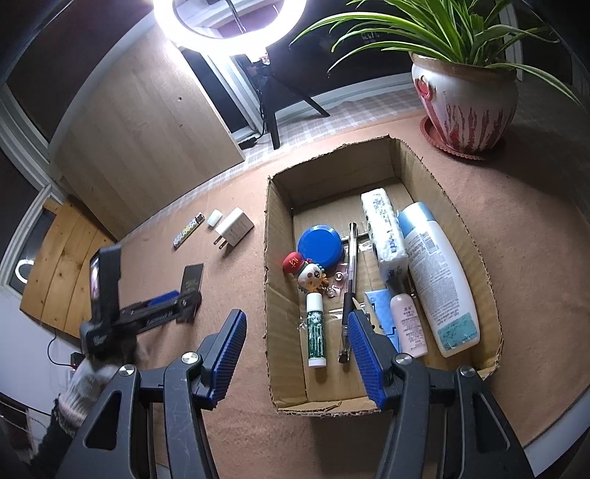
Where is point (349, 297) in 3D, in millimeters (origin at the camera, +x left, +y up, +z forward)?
(-49, -39, 206)

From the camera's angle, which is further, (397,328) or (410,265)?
(410,265)

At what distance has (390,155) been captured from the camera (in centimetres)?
24.8

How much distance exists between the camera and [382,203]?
0.189 metres

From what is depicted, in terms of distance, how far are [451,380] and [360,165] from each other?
257 mm

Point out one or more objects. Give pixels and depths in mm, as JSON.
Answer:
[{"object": "white bottle", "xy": [435, 279], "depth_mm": 159}, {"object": "blue lid", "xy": [319, 245], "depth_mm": 242}, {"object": "card", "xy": [192, 279], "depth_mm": 338}, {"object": "doll keychain", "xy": [308, 275], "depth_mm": 223}, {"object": "tissue pack", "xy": [383, 234], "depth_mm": 177}, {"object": "pen", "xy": [349, 279], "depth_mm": 218}]

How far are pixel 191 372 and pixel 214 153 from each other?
1.625ft

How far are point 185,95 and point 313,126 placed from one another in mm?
291

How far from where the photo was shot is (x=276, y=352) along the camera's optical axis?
0.168m

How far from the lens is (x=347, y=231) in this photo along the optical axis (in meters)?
0.258

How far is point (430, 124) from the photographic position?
0.979 feet

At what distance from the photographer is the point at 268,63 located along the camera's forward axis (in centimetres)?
32.5

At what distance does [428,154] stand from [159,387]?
1.253 feet

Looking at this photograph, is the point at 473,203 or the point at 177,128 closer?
the point at 473,203

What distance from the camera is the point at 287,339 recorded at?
0.193 m

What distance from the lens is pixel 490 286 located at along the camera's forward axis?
115 mm

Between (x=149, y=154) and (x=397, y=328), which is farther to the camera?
(x=149, y=154)

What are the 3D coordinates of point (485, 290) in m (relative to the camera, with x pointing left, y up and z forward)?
(-0.137, -0.025, 0.121)
